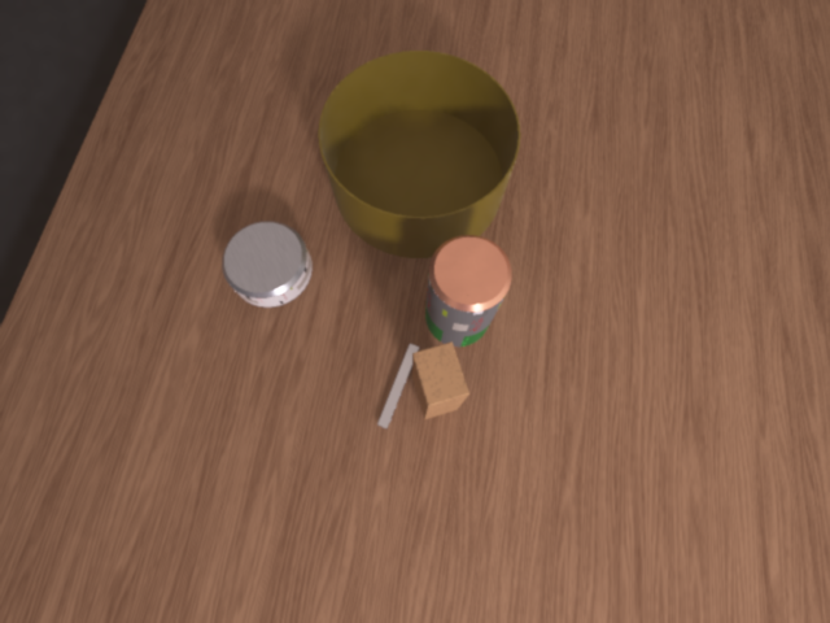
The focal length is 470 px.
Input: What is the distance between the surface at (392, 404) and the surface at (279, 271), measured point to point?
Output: ~17.0 centimeters
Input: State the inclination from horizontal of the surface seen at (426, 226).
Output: ~90 degrees
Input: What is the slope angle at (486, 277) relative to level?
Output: ~0 degrees
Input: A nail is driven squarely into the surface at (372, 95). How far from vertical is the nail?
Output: ~89 degrees
